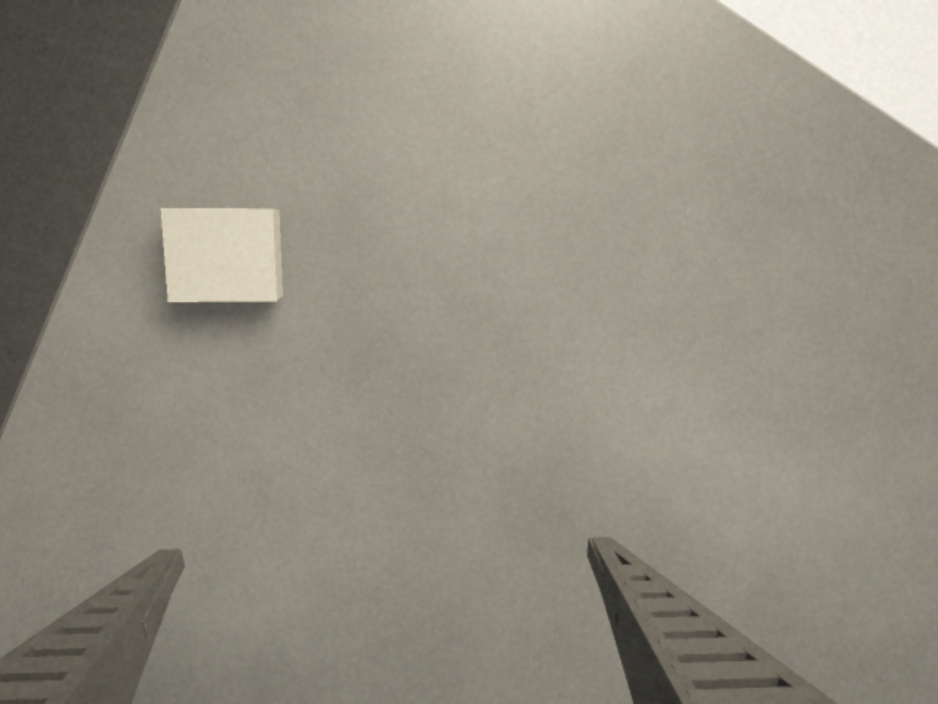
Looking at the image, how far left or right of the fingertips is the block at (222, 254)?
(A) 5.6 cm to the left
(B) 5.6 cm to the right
A
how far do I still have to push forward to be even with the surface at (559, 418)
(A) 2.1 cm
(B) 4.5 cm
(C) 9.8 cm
C
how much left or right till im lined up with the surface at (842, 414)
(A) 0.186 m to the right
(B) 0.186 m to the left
A
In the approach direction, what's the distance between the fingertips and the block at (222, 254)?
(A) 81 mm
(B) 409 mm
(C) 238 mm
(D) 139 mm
A
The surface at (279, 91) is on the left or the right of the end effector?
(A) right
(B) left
B
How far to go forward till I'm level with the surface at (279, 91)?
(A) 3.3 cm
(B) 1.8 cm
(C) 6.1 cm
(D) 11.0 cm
D
